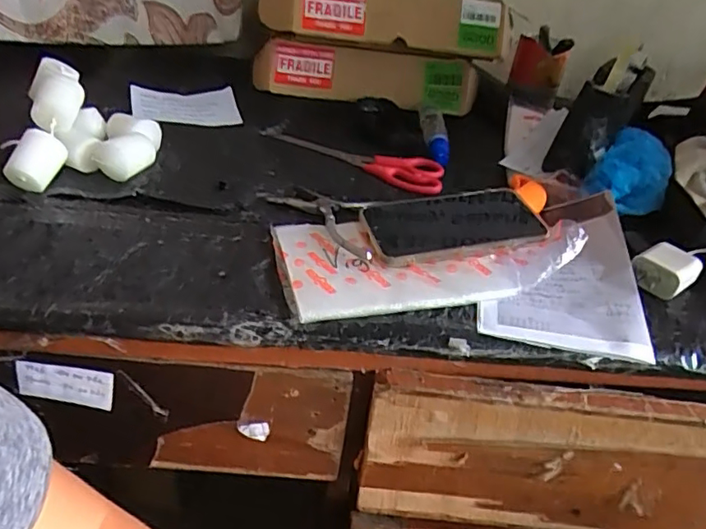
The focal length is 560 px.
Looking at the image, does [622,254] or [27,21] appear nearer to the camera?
[622,254]

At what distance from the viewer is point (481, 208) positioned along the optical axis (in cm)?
49.6

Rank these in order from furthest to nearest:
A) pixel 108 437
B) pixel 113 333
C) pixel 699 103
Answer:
pixel 699 103, pixel 108 437, pixel 113 333

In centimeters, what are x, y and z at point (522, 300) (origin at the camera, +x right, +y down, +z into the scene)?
(13.5, 2.9, 44.4)

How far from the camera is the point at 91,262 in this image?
0.424 m

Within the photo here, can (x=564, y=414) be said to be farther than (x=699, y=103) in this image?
No

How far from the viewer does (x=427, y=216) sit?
1.599ft

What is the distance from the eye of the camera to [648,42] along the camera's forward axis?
1027mm

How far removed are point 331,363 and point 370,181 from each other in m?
0.229

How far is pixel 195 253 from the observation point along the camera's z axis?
1.490 ft

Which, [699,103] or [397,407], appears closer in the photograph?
[397,407]

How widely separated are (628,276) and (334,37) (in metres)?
0.448

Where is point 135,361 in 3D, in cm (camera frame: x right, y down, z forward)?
(-15.8, 7.1, 40.4)

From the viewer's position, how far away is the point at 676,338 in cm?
43.6

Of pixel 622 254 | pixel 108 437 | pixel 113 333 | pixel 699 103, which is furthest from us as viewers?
pixel 699 103

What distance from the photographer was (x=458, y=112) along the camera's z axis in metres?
0.769

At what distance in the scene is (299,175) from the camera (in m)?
0.569

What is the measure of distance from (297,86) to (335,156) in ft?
0.546

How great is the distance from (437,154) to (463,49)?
0.173 m

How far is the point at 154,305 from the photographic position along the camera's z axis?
395 mm

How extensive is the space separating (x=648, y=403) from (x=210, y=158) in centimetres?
45.0

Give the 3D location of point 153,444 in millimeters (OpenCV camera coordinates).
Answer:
(-157, 142, 438)

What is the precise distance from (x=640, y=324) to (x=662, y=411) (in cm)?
6.5
